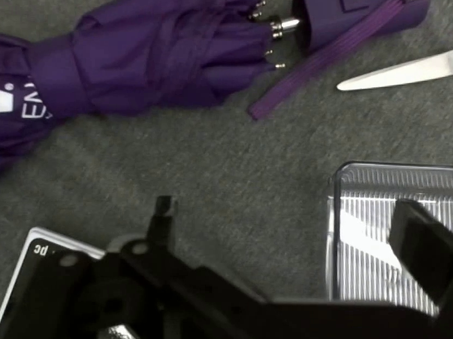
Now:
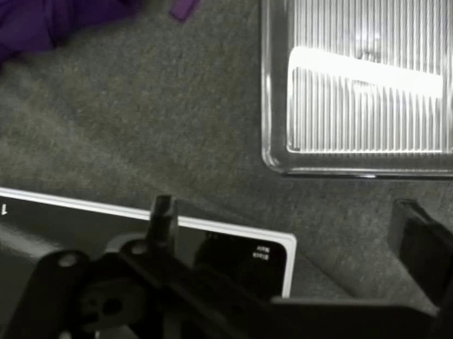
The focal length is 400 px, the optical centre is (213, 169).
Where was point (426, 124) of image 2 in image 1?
hidden
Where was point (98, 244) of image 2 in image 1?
hidden
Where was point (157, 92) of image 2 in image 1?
[218, 176]
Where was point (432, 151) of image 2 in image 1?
hidden
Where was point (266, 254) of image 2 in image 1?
out of view
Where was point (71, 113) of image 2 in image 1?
[133, 175]
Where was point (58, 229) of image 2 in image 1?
hidden
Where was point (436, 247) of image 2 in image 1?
on the gripper
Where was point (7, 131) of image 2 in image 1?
[63, 175]
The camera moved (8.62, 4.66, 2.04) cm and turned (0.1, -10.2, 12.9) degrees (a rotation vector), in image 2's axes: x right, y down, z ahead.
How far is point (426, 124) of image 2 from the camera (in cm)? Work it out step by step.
Same point in image 1: hidden, so can't triangulate
Estimated depth: about 21.9 cm
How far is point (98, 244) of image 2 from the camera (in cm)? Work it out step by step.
Same point in image 1: hidden, so can't triangulate
Estimated depth: about 23.3 cm
